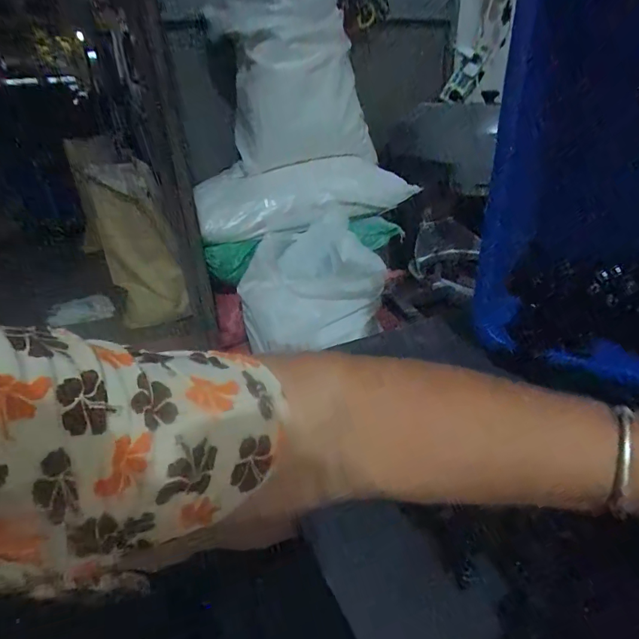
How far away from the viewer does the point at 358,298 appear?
1.040 m

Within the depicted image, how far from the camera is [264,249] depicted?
1123mm

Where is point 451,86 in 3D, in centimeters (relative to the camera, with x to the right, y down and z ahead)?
(48.3, -85.3, 154.5)

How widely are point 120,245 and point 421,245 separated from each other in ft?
3.478

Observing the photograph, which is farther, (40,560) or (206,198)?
(206,198)

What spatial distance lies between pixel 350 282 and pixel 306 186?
327 mm

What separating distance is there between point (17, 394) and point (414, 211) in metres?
1.435

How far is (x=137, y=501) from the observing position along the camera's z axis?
16.8 centimetres

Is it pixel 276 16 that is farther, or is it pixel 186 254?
pixel 186 254

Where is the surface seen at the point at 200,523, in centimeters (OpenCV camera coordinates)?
(-5.5, 9.5, 19.6)

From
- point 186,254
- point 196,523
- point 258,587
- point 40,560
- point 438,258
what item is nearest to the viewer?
point 40,560

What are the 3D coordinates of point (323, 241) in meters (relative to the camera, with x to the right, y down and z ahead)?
(0.012, -0.216, 1.169)

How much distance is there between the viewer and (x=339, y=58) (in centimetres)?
123.5

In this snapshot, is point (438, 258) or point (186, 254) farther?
point (438, 258)

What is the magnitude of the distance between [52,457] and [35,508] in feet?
0.065

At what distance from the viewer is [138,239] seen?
1.417 m

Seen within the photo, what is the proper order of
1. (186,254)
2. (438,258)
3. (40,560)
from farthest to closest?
(438,258) → (186,254) → (40,560)

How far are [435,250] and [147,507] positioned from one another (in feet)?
5.037

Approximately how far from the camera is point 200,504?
185 mm

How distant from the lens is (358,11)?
4.296 ft

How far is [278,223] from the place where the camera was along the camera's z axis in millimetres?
1156

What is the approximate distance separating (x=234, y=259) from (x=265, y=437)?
98.0 centimetres

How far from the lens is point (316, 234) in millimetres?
1165
